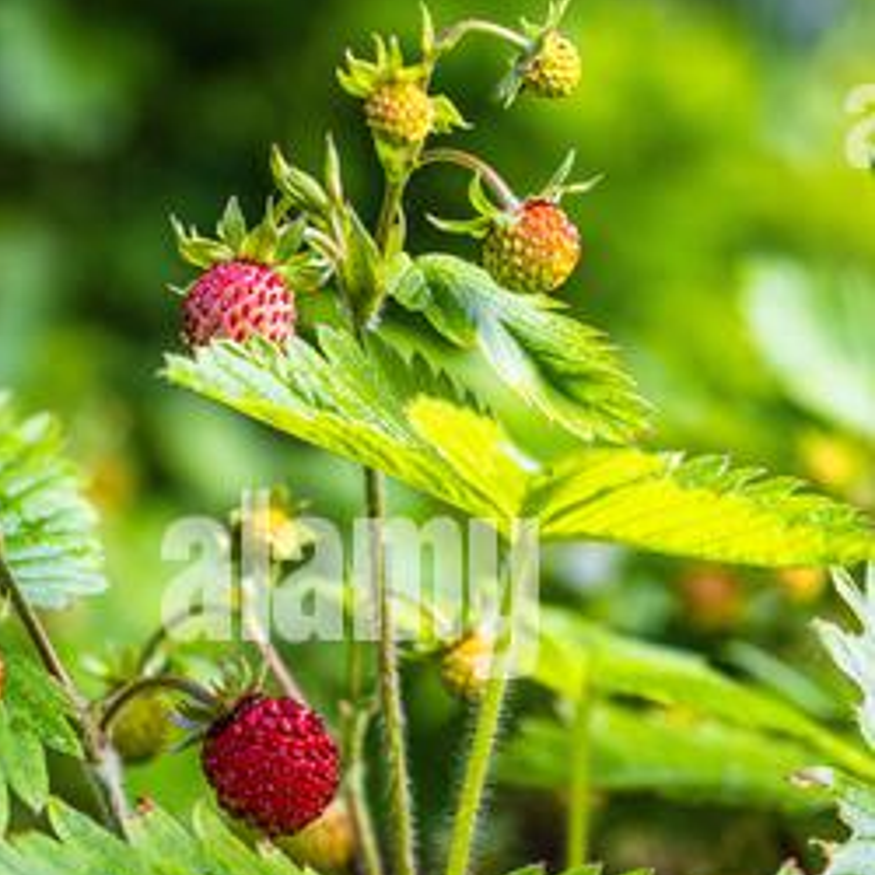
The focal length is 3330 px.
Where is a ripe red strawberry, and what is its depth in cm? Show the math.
Pixel: (271, 764)
Edge pixels: (229, 715), (316, 817)
Size in pixels = √((316 − 229)² + (817 − 715)²) = 134 px
Actual size ≈ 1.3 cm
Distance from the camera = focal length × actual size ÷ size in pixels = 3330 × 1.3 ÷ 134 = 32.3 cm
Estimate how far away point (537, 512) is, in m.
0.32
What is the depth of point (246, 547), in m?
0.36
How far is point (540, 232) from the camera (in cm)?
32.5
